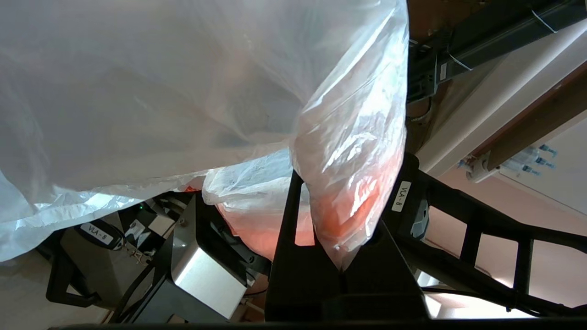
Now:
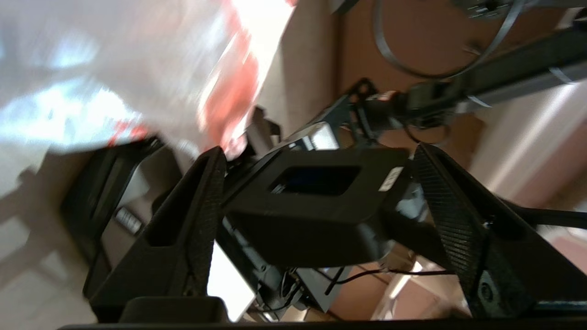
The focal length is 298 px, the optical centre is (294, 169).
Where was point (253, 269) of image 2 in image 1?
[241, 264]
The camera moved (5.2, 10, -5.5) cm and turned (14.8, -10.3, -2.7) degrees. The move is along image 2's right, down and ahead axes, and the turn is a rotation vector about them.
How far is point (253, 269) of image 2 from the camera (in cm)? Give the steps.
Same point in image 1: (241, 264)
Lens distortion: small
Corrected for the turn = (241, 264) rotated by (-14.8, 10.3, 2.7) degrees = (285, 354)
Shift in y = 354 - 269 = 85 px
Pixels from centre = 354 - 169 = 185 px
Depth = (focal length * move down - pixels from centre * move ahead) / shift = (298 * 10 - 185 * (-5.5)) / 85 = (2980 - (-1017.5)) / 85 = 3997.5 / 85 = 47.0 cm
